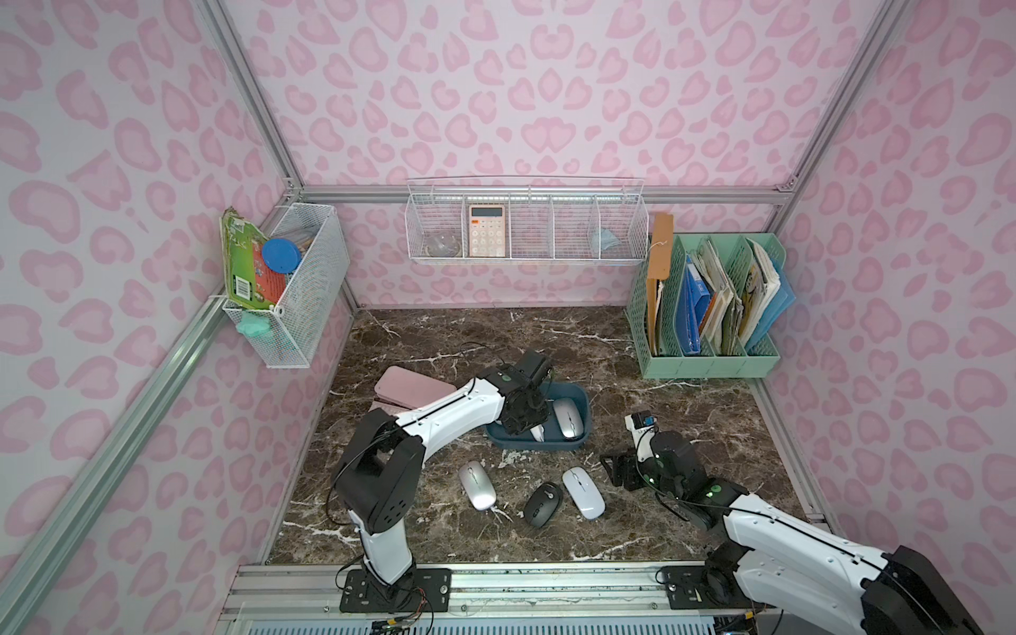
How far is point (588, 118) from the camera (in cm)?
86.6
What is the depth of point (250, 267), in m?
0.728
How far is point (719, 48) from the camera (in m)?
0.772
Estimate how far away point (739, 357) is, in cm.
101.4
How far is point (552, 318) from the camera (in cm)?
120.0
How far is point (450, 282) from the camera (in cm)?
120.8
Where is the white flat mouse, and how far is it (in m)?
(581, 487), 0.853 m
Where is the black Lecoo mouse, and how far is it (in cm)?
(541, 506), 82.8 cm
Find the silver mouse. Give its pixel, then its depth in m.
(478, 486), 0.860 m
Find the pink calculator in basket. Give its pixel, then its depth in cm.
(487, 231), 96.1 cm
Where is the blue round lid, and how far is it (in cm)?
(281, 255), 76.2 cm
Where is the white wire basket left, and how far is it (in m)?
(288, 333), 0.740 m
